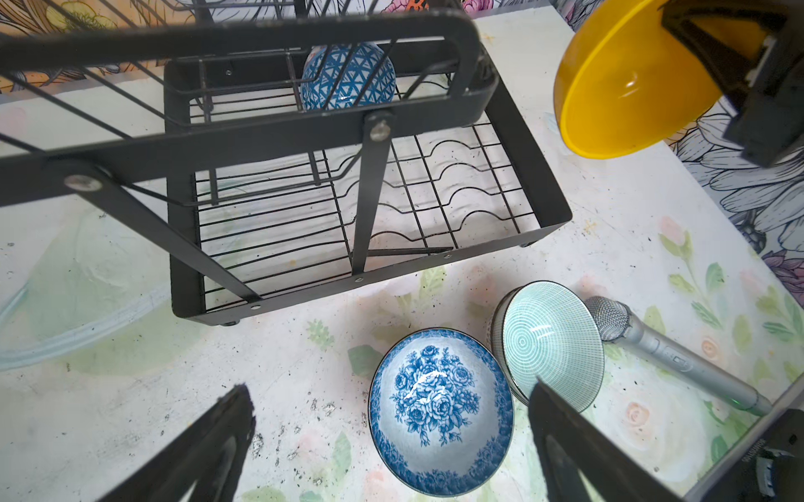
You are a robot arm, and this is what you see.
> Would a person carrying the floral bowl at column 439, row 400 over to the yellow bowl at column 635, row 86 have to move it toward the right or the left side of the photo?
right
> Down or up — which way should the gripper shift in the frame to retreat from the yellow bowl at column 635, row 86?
down
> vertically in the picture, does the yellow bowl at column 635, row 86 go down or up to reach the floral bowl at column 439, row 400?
down
